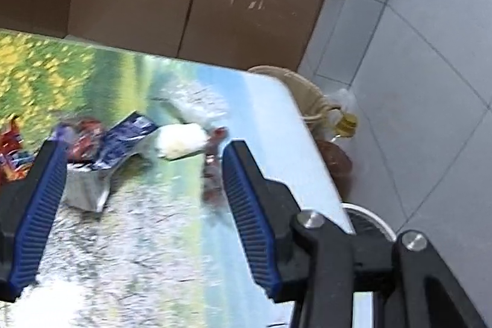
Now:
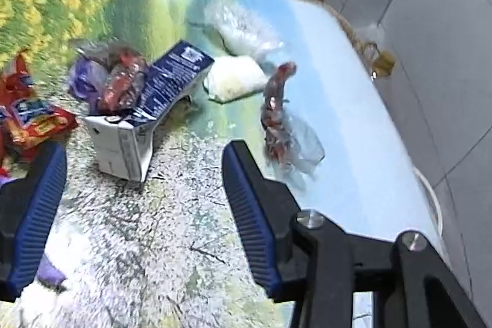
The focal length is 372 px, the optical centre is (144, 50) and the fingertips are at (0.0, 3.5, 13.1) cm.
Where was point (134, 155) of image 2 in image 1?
[93, 193]
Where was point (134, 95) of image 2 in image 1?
[94, 150]
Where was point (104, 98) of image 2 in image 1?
[71, 152]
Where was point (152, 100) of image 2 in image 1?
[108, 155]
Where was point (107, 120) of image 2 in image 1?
[73, 166]
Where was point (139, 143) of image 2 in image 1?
[98, 185]
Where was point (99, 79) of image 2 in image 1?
[72, 139]
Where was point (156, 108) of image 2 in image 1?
[111, 160]
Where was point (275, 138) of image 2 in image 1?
[209, 185]
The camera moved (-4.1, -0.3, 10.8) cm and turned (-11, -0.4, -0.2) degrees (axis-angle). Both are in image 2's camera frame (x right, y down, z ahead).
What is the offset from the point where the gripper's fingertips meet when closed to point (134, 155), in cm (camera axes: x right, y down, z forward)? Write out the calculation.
In image 1: (93, 193)
Lens distortion: too large to triangulate
Estimated depth ≈ 24.5 cm
Right of the camera ≈ -0.7 cm
Down from the camera ≈ 7.1 cm
Offset = (right, down, depth) - fingertips = (-0.7, 7.1, 24.5) - (0.0, 3.5, 13.1) = (-0.7, 3.6, 11.4) cm
Between the fingers? no
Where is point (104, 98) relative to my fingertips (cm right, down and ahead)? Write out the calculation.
In image 1: (71, 152)
Lens distortion: too large to triangulate
Estimated depth ≈ 25.4 cm
Right of the camera = (x - centre x) × depth / focal length = (104 - 144) × 25.4 / 372 = -2.7 cm
Down from the camera = (y - centre y) × depth / focal length = (98 - 50) × 25.4 / 372 = 3.3 cm
Offset = (right, down, depth) - fingertips = (-2.7, 3.3, 25.4) - (0.0, 3.5, 13.1) = (-2.7, -0.2, 12.3) cm
Between the fingers? no
